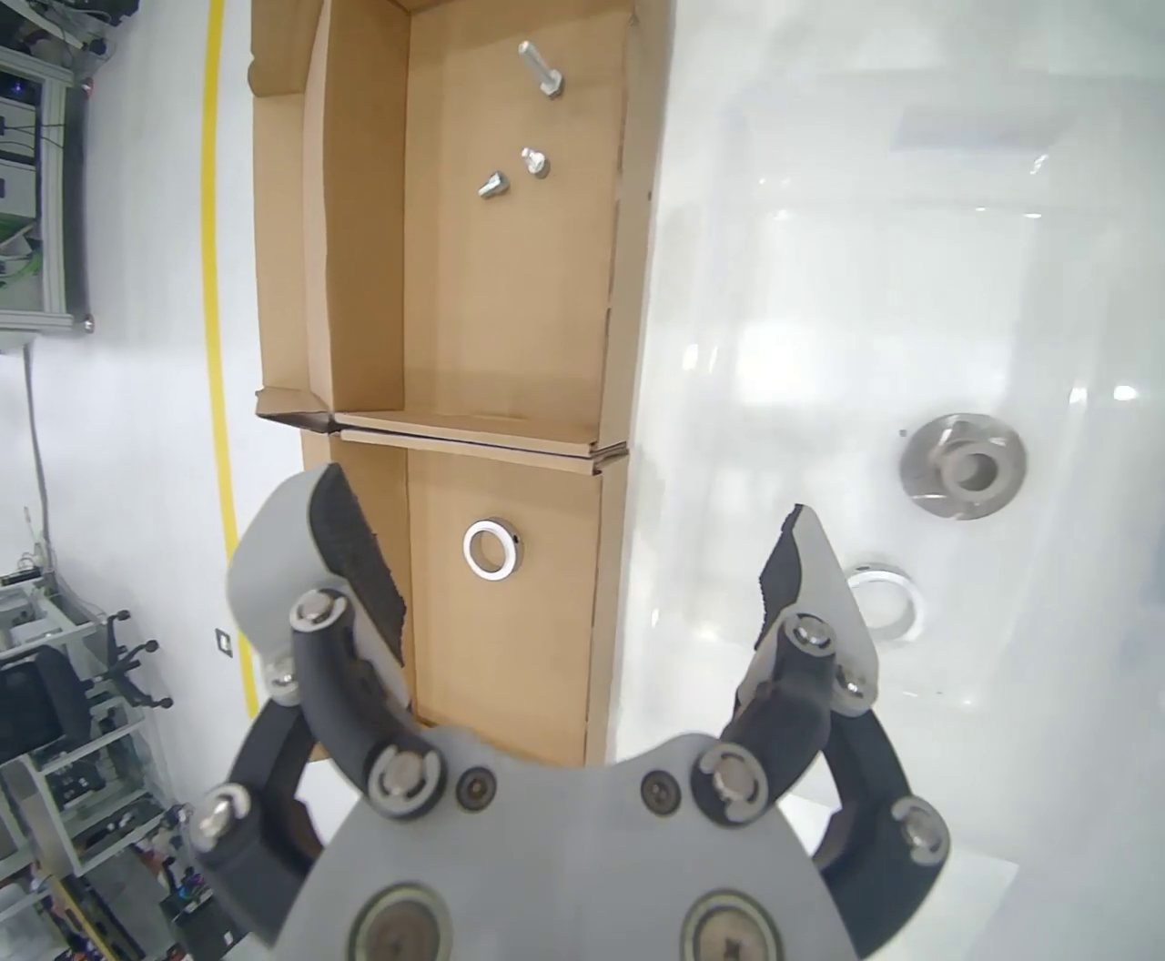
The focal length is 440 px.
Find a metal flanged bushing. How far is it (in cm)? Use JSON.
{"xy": [965, 465], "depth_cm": 20.6}
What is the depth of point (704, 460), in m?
0.278
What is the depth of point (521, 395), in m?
0.326
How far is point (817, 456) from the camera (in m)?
0.252
